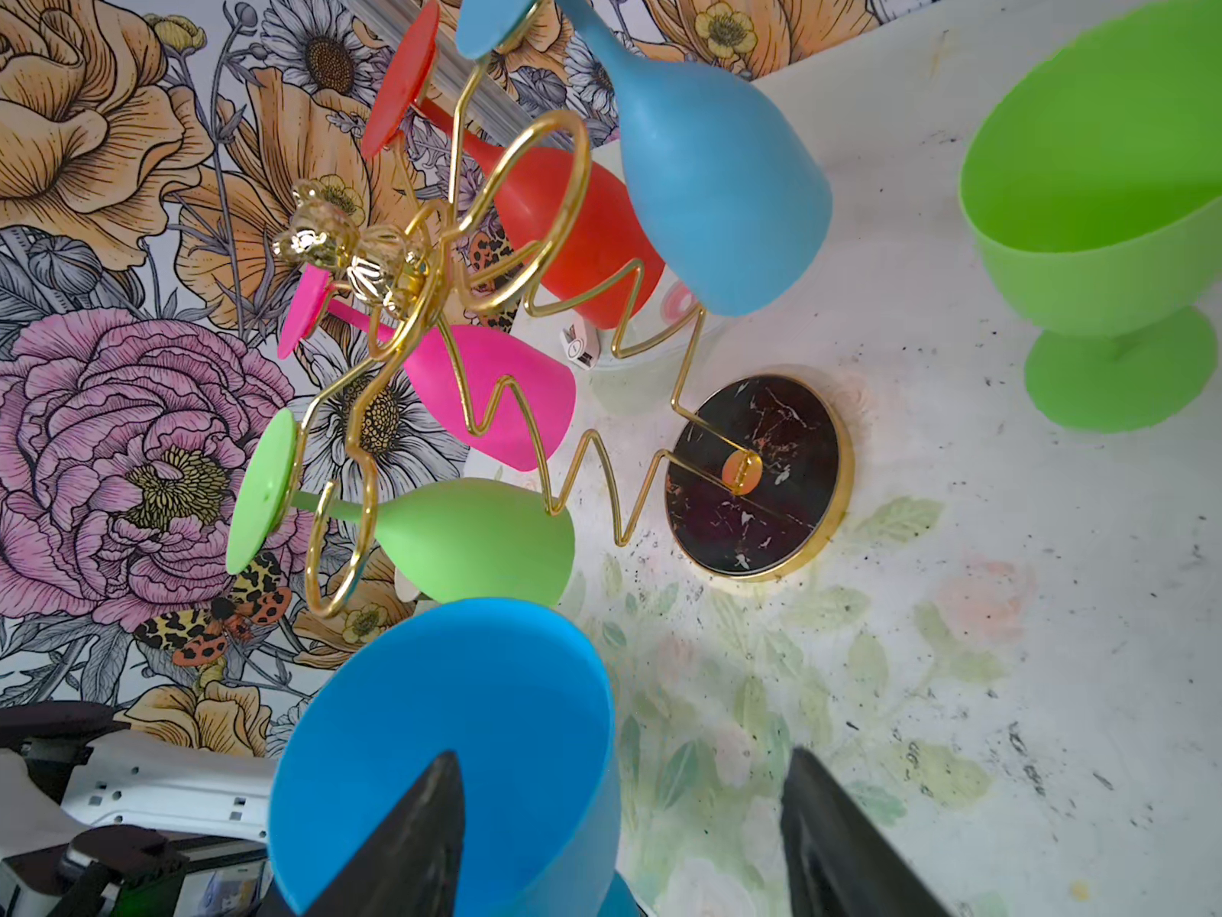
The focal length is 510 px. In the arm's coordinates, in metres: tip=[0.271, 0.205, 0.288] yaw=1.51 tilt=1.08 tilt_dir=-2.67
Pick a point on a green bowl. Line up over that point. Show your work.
Green bowl: pixel (1127, 154)
Going straight down, the gripper lands at: (961, 734)
Error right in the picture: about 0.124 m
Error up in the picture: about 0.199 m
Picture right, in the arm's axes = (cos(yaw), sin(yaw)) = (cos(1.51), sin(1.51)) = (0.061, 0.998)
Picture up, in the arm's axes = (-sin(yaw), cos(yaw)) = (-0.998, 0.061)
Move = error right * picture right + error up * picture up = 0.124 * (0.061, 0.998) + 0.199 * (-0.998, 0.061) = (-0.191, 0.136) m
New position = tip + move = (0.271, 0.205) + (-0.191, 0.136) = (0.080, 0.341) m
Length of the move = sqrt((-0.191)^2 + 0.136^2) = 0.234 m
Lined up already (within 0.02 m)? 0.234 >= 0.02, so no
